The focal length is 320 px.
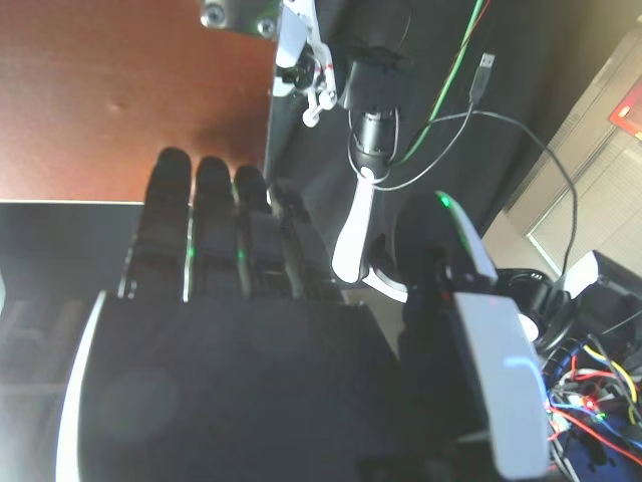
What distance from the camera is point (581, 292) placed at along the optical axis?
370mm

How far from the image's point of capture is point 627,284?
362 mm

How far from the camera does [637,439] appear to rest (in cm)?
24.8

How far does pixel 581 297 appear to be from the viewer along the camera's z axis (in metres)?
0.367

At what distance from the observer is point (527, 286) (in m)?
0.418

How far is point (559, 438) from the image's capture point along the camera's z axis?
0.258 m

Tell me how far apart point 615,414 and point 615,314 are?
0.132 metres

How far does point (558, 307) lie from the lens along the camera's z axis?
1.248 feet

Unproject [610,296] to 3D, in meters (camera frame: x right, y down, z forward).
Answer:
(0.340, 0.045, 0.359)

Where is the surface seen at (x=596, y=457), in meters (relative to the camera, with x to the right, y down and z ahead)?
(0.232, 0.168, 0.253)

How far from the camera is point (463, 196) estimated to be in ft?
4.136

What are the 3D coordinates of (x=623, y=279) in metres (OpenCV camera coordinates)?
(0.364, 0.025, 0.366)

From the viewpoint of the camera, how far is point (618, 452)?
0.253 metres
